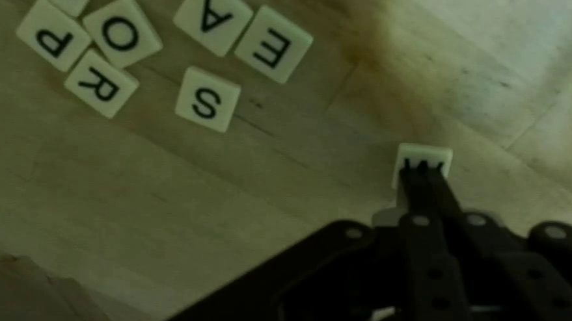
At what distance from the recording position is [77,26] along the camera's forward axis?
15.7 cm

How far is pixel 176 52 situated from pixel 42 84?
0.169 ft

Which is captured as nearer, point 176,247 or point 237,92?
point 237,92

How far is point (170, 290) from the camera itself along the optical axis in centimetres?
22.8

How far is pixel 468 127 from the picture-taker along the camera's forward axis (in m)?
0.16

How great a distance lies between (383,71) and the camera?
0.15 m

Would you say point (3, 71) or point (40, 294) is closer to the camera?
point (3, 71)

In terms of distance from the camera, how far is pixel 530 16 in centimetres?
13.5

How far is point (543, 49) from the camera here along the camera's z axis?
0.14 meters

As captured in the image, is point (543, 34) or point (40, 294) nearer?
point (543, 34)

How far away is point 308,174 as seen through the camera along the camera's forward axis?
0.18 m

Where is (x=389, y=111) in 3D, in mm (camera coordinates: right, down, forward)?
(35, -17, 160)

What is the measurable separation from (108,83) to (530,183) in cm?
15.2

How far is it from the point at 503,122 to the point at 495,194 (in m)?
0.03

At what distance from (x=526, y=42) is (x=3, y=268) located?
0.780 ft

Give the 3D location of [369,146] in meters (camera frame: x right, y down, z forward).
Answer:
(0.030, -0.005, 0.169)

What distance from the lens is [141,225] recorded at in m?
0.21
